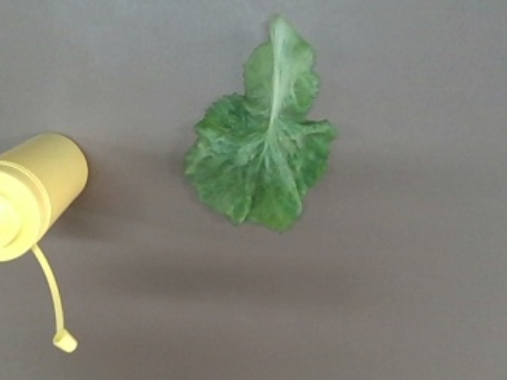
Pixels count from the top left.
Operator: Of the leaf or the yellow squeeze bottle located at (3, 206), which would a right-moving sweep hit last?
Robot: The leaf.
Operator: If the photo were cut vertically halfway between the leaf and the yellow squeeze bottle located at (3, 206), would the leaf be on the left or right piece?
Robot: Right.
